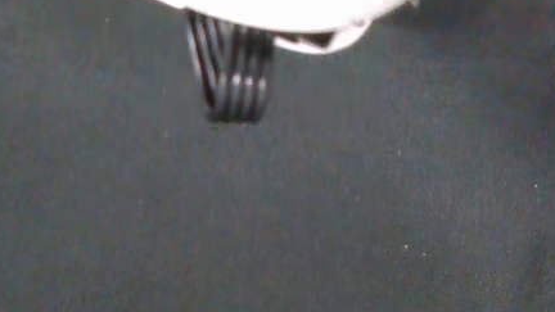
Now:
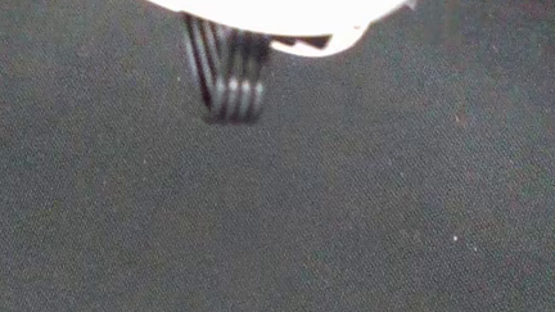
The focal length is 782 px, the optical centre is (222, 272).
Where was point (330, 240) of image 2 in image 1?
[301, 255]
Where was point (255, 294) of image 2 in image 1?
[239, 303]
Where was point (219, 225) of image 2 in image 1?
[205, 248]
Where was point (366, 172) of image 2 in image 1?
[326, 197]
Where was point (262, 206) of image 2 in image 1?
[241, 230]
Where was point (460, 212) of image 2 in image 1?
[408, 225]
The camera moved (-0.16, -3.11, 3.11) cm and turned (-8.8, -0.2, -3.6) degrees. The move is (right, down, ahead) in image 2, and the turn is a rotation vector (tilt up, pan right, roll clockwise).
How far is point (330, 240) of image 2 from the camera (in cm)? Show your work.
Same point in image 1: (301, 255)
Lens distortion: small
Without the rotation = (301, 255) rotated by (8.8, 0.2, 3.6) degrees = (310, 139)
Shift in y = 139 - 240 = -101 px
Pixels from centre = 139 - 272 = -133 px
Depth = (focal length × move down - pixels from centre × move ahead) / shift = (782 × (-3.11) - (-133) × 3.11) / (-101) = (-2432.02 - (-413.63)) / (-101) = -2018.39 / (-101) = 20.0 cm
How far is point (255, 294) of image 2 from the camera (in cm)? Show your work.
Same point in image 1: (239, 303)
Lens distortion: small
Without the rotation = (239, 303) rotated by (8.8, 0.2, 3.6) degrees = (244, 184)
Shift in y = 184 - 294 = -110 px
Pixels from centre = 184 - 272 = -88 px
Depth = (focal length × move down - pixels from centre × move ahead) / shift = (782 × (-3.11) - (-88) × 3.11) / (-110) = (-2432.02 - (-273.68)) / (-110) = -2158.34 / (-110) = 19.6 cm
